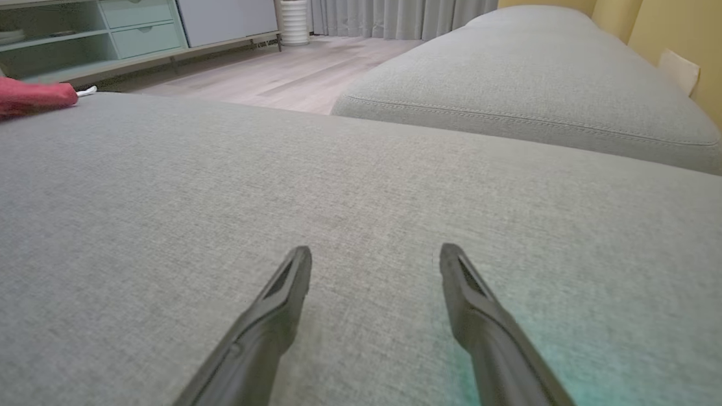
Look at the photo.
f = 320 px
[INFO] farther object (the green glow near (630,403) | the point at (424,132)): The point at (424,132).
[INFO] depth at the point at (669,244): 128 mm.
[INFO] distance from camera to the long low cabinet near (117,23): 1819 mm.
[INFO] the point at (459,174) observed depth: 182 mm.
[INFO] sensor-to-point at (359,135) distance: 244 mm.
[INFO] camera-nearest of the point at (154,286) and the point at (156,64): The point at (154,286).
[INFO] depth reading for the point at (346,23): 3790 mm.
